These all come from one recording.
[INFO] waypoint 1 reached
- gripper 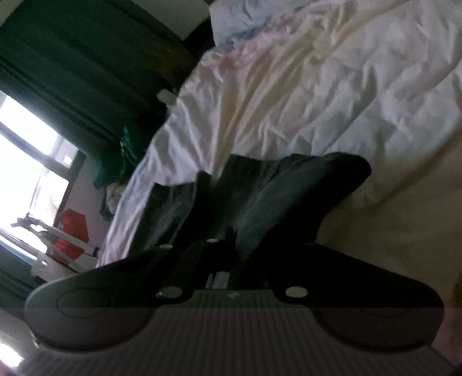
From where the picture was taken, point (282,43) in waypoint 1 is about 40.2cm away.
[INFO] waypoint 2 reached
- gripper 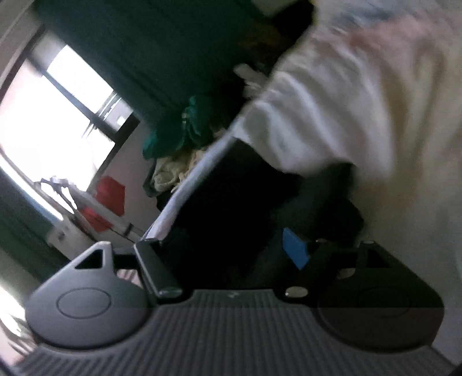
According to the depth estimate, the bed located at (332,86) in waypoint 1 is 24.6cm from the camera.
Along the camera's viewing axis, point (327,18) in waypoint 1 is 32.1cm out.
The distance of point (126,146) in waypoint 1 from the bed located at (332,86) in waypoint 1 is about 125.3cm.
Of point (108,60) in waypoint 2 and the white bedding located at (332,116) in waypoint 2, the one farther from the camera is point (108,60) in waypoint 2.
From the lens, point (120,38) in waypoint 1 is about 125.0cm away.
